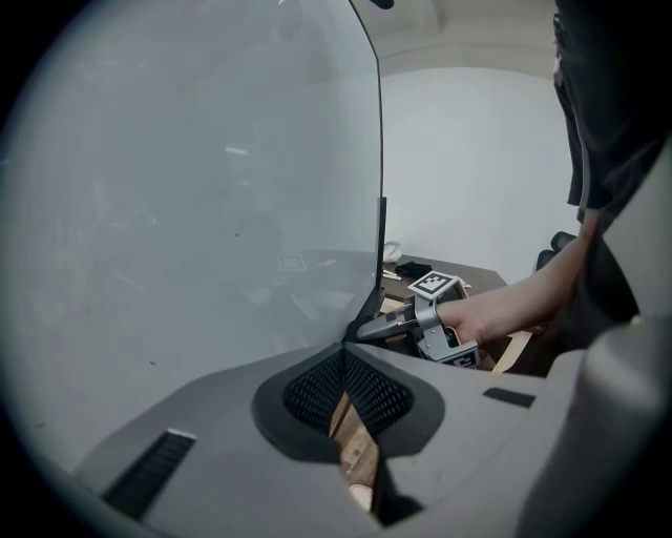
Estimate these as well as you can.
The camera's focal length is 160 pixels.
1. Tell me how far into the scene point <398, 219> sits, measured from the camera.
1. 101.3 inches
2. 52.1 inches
2.
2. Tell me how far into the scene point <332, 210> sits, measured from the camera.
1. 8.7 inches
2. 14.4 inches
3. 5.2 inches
1.
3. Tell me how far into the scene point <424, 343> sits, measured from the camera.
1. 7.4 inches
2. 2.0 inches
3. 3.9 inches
1.
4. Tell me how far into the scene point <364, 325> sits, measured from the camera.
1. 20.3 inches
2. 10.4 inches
2.
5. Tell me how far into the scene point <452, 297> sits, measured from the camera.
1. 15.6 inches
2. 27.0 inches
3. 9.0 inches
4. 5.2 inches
3.
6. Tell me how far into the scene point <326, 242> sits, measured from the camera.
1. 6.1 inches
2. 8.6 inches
2.
